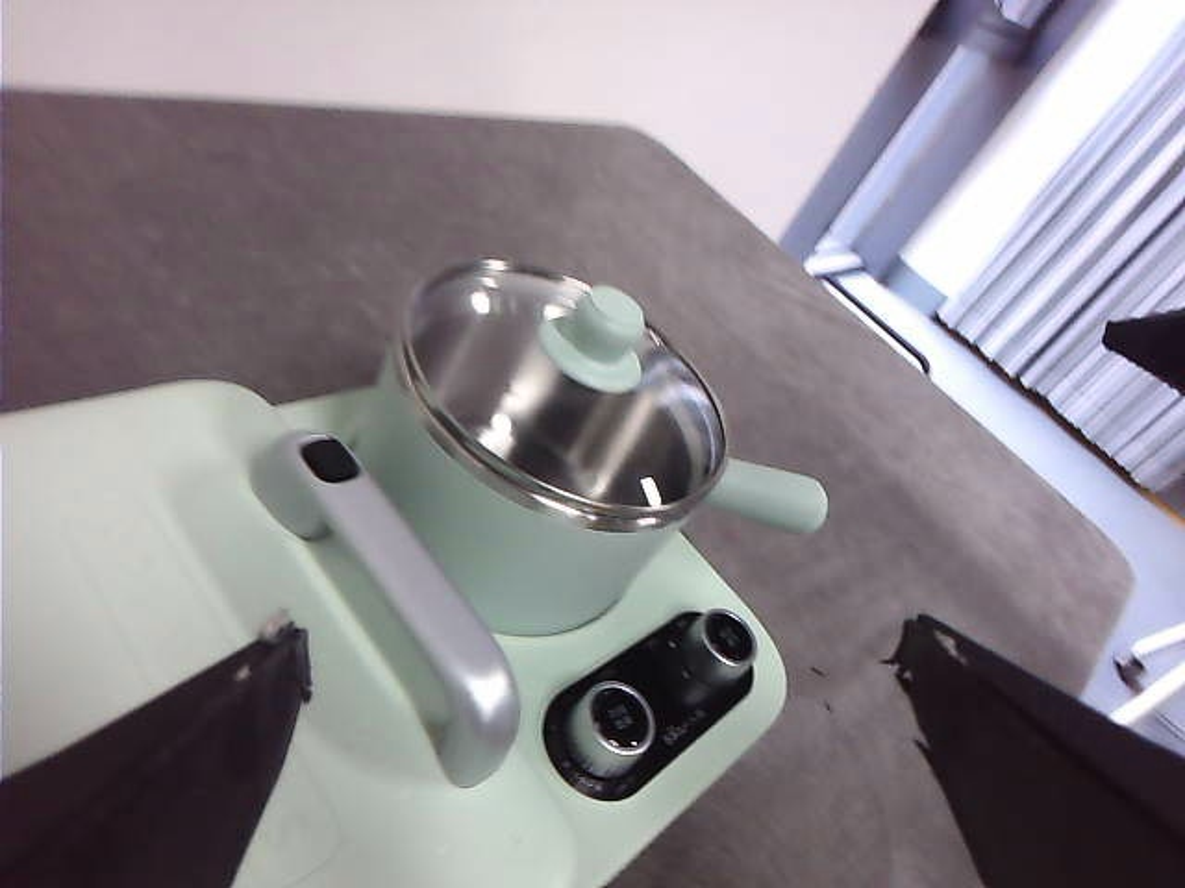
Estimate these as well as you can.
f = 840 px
Question: please estimate depth for the lid
Answer: 35.5 centimeters.

Question: What does the lid measure lengthwise?
Answer: 14.9 centimeters.

